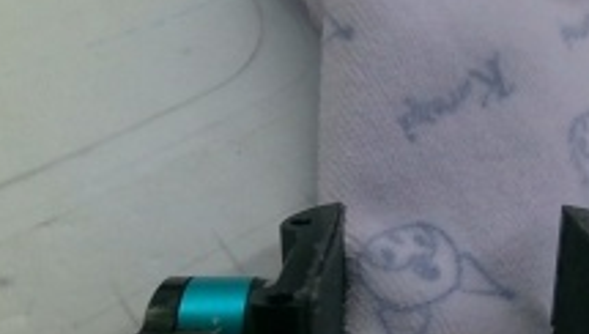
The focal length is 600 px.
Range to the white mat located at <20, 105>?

13.1 cm

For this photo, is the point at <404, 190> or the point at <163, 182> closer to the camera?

the point at <404, 190>

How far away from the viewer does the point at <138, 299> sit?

10.7 cm

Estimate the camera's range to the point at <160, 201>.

11.9 cm

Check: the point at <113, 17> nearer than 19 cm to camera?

yes

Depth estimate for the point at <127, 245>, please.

11.3 cm

